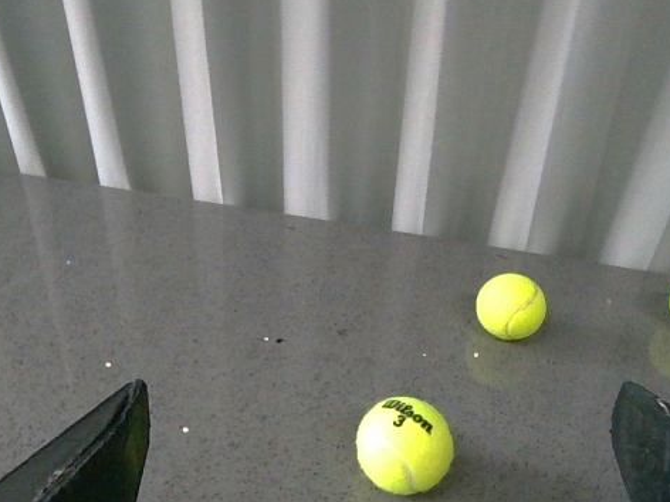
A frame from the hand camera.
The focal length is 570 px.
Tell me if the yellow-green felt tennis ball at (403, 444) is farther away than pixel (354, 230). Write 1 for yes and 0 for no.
0
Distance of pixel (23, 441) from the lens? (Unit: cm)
The camera is 41.3cm from pixel (23, 441).
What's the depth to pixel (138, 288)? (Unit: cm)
About 61.0cm from the camera.
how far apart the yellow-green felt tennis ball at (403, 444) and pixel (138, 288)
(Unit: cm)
Roughly 36.5cm in a straight line.
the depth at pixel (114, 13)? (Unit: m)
0.719m or so.
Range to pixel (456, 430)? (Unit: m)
It's 0.450m away.
